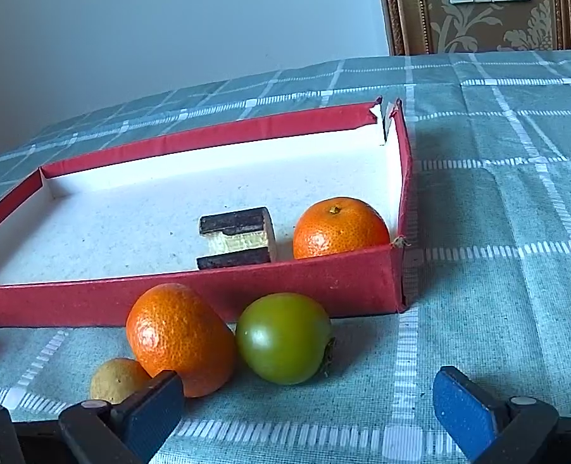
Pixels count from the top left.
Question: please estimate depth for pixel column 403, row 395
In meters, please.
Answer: 0.156 meters

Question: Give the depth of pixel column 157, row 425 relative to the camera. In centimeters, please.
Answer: 10.8 centimeters

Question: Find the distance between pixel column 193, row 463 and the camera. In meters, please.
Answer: 0.150 meters

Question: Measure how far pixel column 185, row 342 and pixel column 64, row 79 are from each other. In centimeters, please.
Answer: 93.0 centimeters

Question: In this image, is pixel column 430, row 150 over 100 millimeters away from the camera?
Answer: yep

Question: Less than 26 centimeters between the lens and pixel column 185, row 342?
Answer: yep

